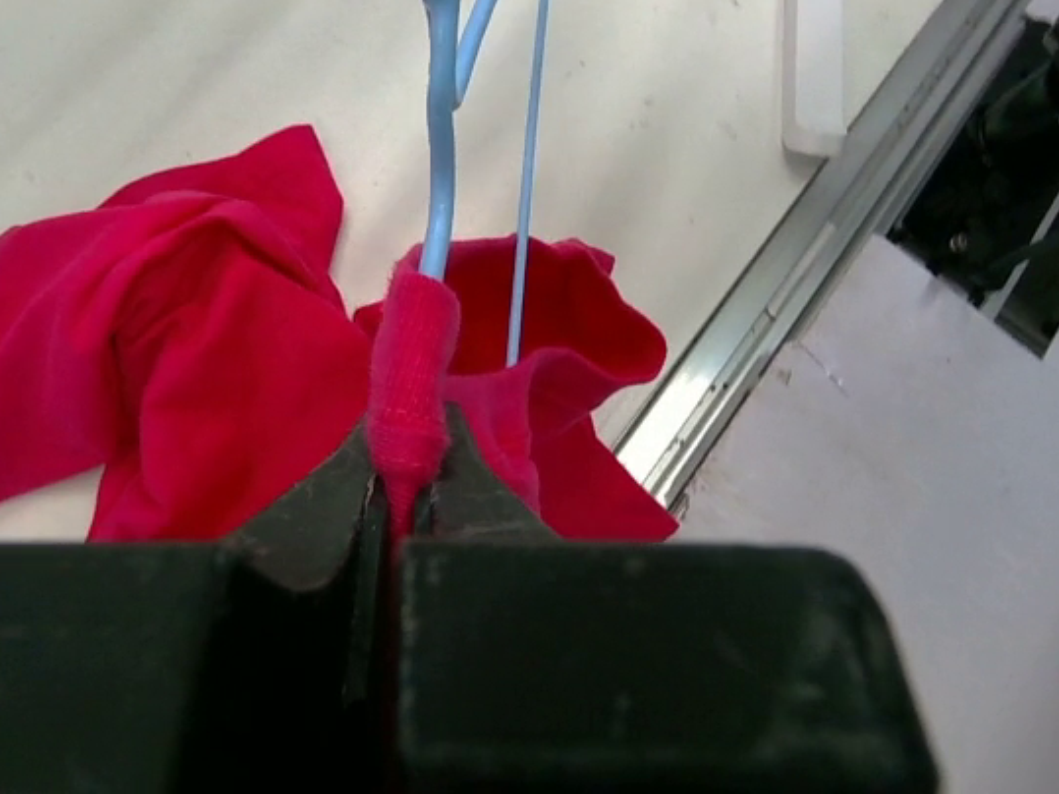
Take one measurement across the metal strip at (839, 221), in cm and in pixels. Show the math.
True size ≈ 4.5 cm
Endpoints: (802, 193), (863, 239)
Size in pixels = sqrt((863 - 802)^2 + (239 - 193)^2) = 76 px
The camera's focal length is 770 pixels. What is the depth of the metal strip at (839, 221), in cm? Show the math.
Depth = focal length * true size / size in pixels = 770 * 4.5 / 76 = 45.6 cm
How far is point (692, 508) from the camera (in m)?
0.410
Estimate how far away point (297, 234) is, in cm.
41.9
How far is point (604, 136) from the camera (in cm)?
47.0
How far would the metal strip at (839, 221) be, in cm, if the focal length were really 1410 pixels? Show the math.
Depth = focal length * true size / size in pixels = 1410 * 4.5 / 76 = 83.5 cm
